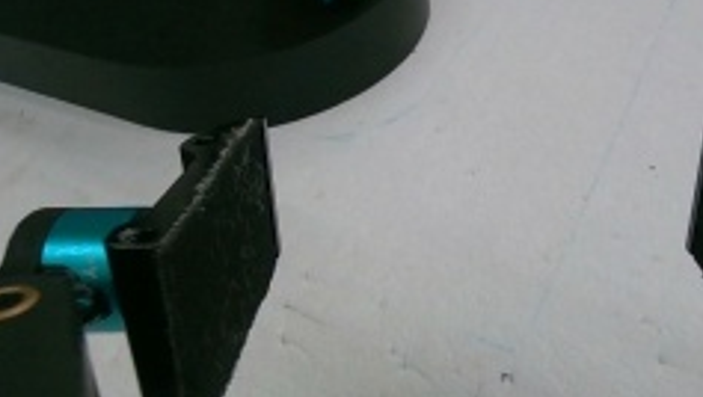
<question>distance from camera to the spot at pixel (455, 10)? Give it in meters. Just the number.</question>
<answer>0.277</answer>
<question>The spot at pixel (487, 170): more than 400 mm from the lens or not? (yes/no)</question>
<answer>No</answer>
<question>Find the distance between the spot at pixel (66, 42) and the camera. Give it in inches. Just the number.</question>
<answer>12.1</answer>
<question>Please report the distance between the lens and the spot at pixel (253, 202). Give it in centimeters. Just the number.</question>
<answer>10.0</answer>
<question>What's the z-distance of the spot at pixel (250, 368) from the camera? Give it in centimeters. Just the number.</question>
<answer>17.1</answer>
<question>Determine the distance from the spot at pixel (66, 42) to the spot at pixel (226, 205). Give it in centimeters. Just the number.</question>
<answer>25.2</answer>
